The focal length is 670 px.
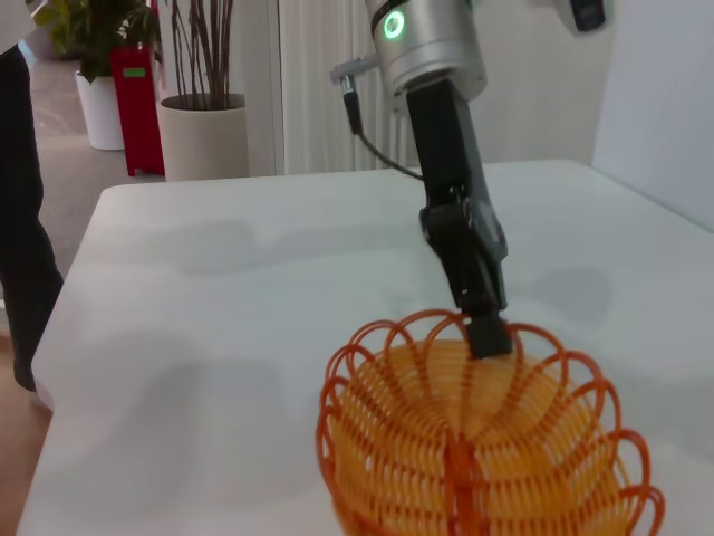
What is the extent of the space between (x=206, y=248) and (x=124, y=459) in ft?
0.98

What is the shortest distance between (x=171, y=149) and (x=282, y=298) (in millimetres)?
2068

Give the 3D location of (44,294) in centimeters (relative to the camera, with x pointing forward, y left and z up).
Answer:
(145.9, 68.5, -5.3)

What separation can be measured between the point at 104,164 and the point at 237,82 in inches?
38.87

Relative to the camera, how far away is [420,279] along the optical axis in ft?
1.89

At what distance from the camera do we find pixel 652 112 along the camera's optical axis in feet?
2.50

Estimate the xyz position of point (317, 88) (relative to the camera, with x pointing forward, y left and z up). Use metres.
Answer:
(1.344, 0.093, 0.358)

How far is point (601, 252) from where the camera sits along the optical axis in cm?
62.7

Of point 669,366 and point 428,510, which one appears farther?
point 669,366

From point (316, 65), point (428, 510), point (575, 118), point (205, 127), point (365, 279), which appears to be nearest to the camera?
point (428, 510)

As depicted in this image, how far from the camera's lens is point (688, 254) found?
0.62 m

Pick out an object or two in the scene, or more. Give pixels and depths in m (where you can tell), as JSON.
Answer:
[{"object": "red bin", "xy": [137, 106], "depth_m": 2.848}, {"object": "potted plant", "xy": [203, 134], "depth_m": 2.409}, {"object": "dark-clothed person", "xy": [22, 223], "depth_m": 1.358}, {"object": "basket", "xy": [480, 448]}]

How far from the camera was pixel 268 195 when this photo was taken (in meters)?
0.79

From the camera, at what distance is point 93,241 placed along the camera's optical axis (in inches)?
25.89

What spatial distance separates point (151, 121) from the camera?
2.88 m

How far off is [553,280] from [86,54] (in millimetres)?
2763

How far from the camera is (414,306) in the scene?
533mm

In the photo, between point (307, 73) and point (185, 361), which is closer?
point (185, 361)
